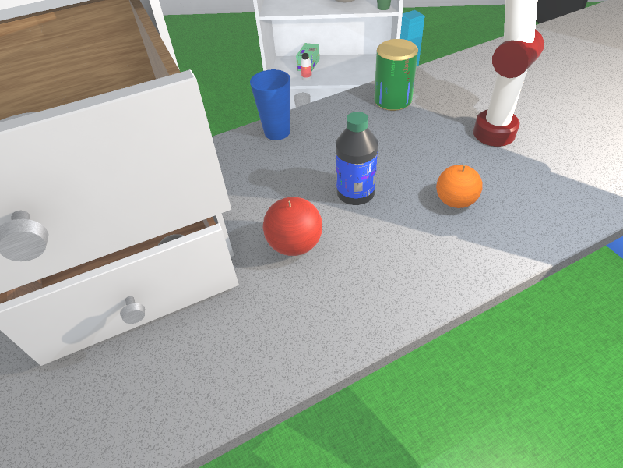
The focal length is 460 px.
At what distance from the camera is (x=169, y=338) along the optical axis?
1.913 feet

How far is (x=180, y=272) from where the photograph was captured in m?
0.553

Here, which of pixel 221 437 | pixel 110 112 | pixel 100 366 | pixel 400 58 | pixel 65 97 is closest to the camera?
pixel 110 112

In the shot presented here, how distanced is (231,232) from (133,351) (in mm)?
220

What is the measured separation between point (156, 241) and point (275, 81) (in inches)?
13.92

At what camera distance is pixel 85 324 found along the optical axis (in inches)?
21.35

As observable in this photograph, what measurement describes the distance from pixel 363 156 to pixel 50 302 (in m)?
0.430

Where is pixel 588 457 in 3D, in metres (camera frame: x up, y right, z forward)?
(-0.609, 0.755, 1.245)

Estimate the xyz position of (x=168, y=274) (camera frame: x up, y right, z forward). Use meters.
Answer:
(-0.048, -0.171, 0.546)

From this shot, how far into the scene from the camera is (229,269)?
0.589m

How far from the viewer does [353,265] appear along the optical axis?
642mm

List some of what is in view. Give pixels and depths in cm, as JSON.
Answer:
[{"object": "can", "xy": [395, 74], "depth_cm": 82.2}, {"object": "cup", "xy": [272, 102], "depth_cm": 77.4}, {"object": "bottle", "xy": [356, 161], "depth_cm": 65.4}]

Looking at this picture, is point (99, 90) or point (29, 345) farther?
point (29, 345)

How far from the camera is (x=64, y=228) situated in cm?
30.5

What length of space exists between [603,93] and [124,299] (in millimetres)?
925

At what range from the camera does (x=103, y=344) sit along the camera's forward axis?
58.3cm

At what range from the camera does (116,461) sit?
0.488 metres
